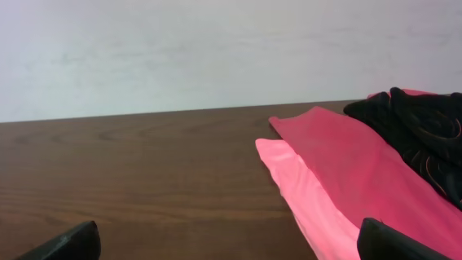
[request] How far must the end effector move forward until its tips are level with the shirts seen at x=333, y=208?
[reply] 18.4 centimetres
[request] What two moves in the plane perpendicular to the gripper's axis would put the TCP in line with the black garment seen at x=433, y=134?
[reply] Right: 31.3 centimetres, down: 7.8 centimetres
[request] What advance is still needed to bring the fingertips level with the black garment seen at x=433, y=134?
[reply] 30.1 centimetres
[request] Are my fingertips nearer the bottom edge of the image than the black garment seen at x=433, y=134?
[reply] Yes
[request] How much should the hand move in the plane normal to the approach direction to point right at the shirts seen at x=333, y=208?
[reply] Right: 12.6 centimetres, down: 12.7 centimetres
